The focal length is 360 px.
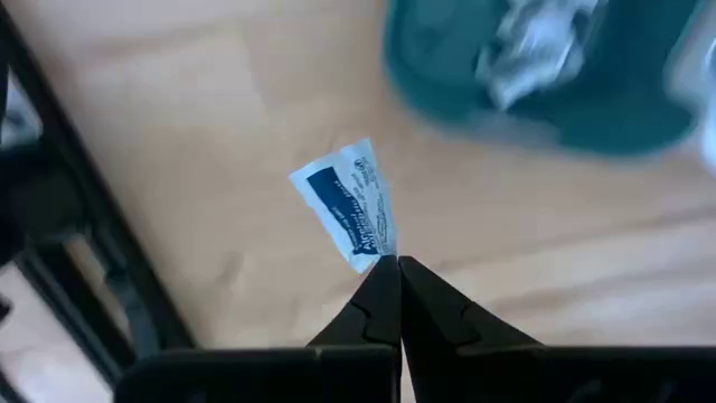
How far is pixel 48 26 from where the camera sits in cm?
19.5

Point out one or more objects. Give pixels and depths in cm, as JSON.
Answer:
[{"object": "white-and-blue packet", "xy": [348, 206], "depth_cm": 11.8}, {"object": "bench", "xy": [201, 133], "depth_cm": 22.4}, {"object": "teal bin", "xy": [559, 77], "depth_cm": 21.6}]

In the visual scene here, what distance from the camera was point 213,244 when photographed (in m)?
0.257

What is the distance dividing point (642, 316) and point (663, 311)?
18 mm

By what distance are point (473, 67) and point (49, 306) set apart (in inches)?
12.50

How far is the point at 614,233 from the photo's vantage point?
0.886 ft

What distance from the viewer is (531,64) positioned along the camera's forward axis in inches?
8.24

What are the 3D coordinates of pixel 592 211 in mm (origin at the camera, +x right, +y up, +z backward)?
(168, -4, -261)

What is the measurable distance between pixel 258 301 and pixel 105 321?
10.6cm

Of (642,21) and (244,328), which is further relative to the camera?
(244,328)

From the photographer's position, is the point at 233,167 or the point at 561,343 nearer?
the point at 233,167

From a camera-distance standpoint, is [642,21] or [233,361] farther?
[642,21]

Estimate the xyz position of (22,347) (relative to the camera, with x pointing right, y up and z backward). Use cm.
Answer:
(-26.6, -11.2, -28.3)

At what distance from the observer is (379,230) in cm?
12.0

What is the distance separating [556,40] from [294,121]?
0.157 m

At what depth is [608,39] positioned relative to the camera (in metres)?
0.204

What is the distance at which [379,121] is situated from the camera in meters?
0.227

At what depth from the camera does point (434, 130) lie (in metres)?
0.231
